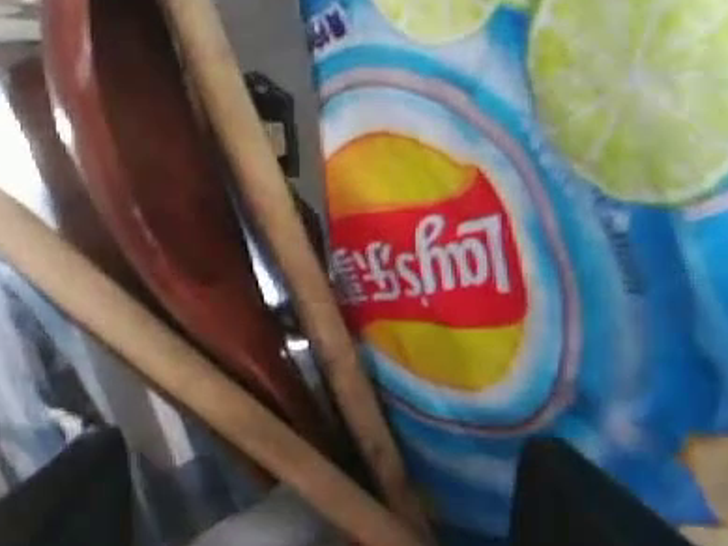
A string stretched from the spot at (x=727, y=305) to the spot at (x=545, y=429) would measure 35 millimetres.
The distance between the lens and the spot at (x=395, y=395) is 146 millimetres.
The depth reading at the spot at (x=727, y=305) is 99 millimetres.
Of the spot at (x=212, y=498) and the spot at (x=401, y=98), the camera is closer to the spot at (x=401, y=98).
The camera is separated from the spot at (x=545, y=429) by 126 millimetres.
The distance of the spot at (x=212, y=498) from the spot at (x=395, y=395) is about 33 millimetres.
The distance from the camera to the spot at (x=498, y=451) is 136 millimetres.
